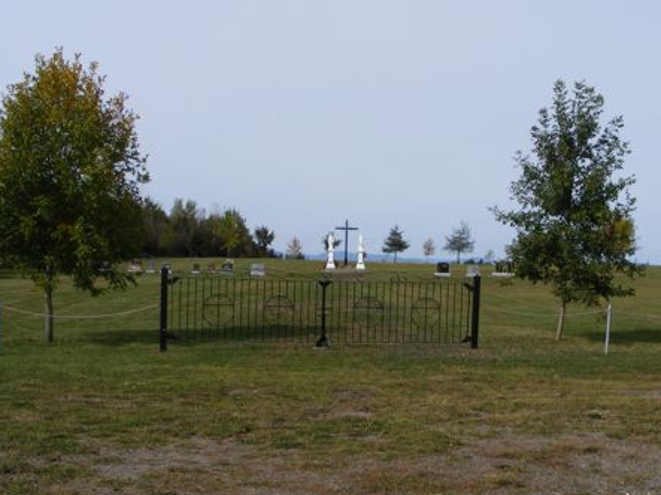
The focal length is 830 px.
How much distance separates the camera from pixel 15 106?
18.1 m

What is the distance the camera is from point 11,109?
18109mm

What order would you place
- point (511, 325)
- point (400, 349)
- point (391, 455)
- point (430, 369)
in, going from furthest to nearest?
point (511, 325)
point (400, 349)
point (430, 369)
point (391, 455)

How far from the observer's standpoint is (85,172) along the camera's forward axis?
1781cm

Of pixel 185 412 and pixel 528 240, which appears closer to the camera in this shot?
pixel 185 412

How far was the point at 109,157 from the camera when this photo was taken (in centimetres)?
1864

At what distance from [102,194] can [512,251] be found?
9401 mm

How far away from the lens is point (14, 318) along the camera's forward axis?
79.3ft

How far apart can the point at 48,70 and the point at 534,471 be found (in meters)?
15.6

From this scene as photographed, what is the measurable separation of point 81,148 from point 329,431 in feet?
38.2

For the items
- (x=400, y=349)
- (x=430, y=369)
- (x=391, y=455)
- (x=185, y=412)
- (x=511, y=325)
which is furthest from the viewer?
(x=511, y=325)

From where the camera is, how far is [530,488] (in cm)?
630

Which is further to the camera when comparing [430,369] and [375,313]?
[375,313]

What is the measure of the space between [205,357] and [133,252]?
450 centimetres

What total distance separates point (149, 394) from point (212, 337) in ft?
29.4

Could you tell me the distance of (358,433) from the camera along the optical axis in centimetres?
838

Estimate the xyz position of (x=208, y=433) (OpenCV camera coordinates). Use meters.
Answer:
(-1.23, 1.87, 8.37)

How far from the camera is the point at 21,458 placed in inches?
280

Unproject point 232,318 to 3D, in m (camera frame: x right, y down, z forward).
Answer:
(-2.73, 1.97, 23.17)

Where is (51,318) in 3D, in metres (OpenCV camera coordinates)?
(-6.13, 1.57, 18.55)

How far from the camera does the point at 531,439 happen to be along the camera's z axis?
812cm

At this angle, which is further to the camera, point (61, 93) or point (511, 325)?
point (511, 325)

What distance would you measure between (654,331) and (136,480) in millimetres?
19509
